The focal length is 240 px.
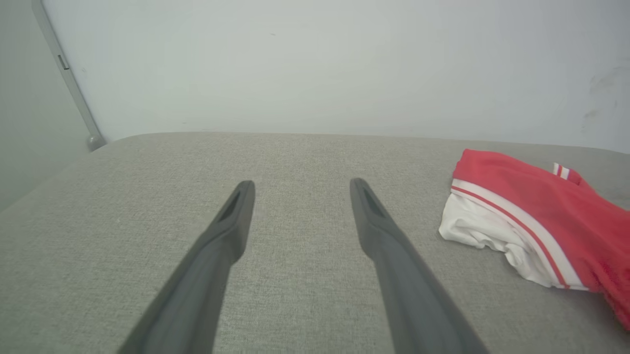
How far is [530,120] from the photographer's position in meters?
0.63

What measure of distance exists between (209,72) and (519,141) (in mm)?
865

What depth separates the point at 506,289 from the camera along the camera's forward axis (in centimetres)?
19.6

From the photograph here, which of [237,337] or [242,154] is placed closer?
[237,337]

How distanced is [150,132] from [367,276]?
2.485 ft

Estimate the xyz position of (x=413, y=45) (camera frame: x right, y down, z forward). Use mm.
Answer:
(231, -287, 548)

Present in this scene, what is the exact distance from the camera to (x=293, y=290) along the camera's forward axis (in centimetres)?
19.5

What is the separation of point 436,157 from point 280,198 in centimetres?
26.2

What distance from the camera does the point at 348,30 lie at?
1.767 feet

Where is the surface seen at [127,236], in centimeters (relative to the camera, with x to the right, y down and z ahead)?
(-18.6, 6.7, 23.6)

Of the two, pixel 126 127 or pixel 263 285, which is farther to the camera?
pixel 126 127

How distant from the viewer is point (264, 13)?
20.84 inches

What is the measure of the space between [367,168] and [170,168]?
284 millimetres

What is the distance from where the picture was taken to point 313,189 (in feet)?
0.99

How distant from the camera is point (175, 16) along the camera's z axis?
21.20 inches

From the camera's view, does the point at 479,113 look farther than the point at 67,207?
Yes

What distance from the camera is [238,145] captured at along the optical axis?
0.42 meters
